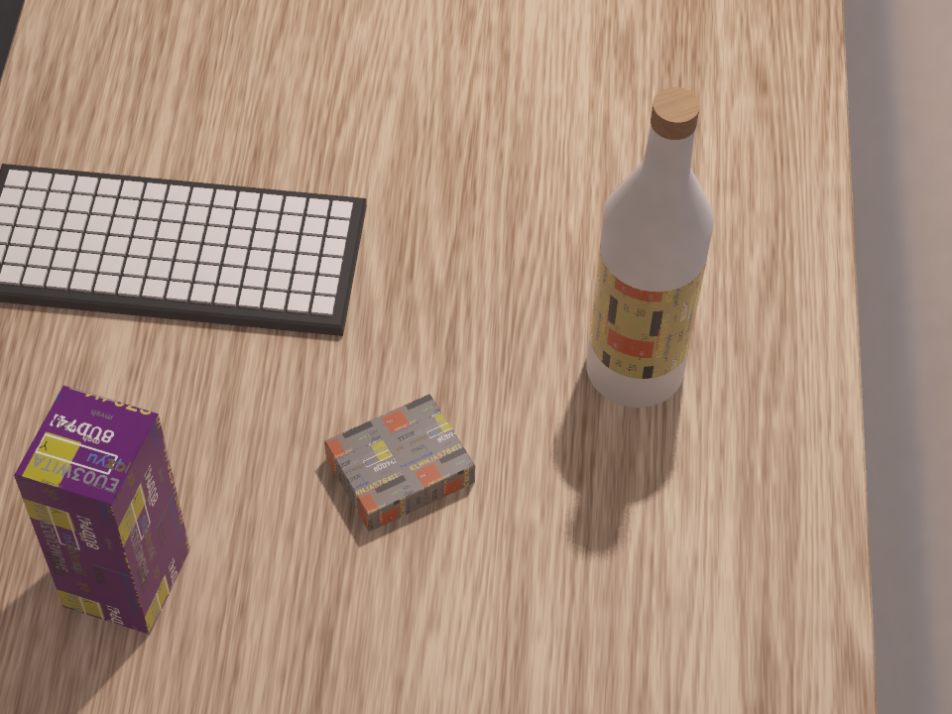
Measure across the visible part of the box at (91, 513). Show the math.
Physical size ~ 10.1 cm
Endpoints: (33, 527), (177, 493)
Size in the image = sqrt((177 - 33)**2 + (527 - 493)**2) = 148 px
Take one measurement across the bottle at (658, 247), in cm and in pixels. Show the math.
Physical size ~ 7.3 cm
Endpoints: (601, 238), (706, 255)
Size in the image = sqrt((706 - 601)**2 + (255 - 238)**2) = 106 px
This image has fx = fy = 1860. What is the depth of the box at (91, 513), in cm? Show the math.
Distance from the camera = focal length * physical size / size in the image = 1860 * 10.1 / 148 = 126.9 cm
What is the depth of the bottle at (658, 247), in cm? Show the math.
Distance from the camera = focal length * physical size / size in the image = 1860 * 7.3 / 106 = 128.1 cm
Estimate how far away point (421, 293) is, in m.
1.475
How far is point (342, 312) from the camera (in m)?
1.446
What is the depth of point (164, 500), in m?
1.253
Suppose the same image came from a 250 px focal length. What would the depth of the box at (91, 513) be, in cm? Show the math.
Distance from the camera = focal length * physical size / size in the image = 250 * 10.1 / 148 = 17.1 cm
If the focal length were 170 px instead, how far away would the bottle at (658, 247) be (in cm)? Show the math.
Distance from the camera = focal length * physical size / size in the image = 170 * 7.3 / 106 = 11.7 cm
